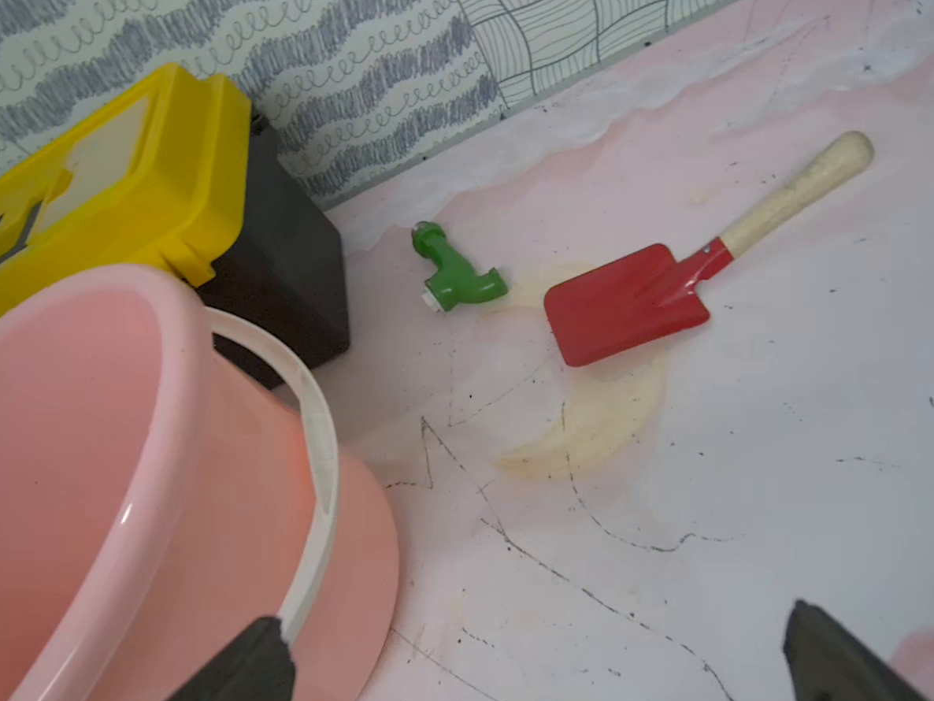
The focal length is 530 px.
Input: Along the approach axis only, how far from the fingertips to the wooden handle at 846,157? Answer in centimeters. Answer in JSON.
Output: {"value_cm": 24.4}
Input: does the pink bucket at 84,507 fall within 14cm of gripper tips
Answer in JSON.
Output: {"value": false}
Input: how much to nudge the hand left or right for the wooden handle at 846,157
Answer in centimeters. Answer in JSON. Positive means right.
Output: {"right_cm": 17.2}
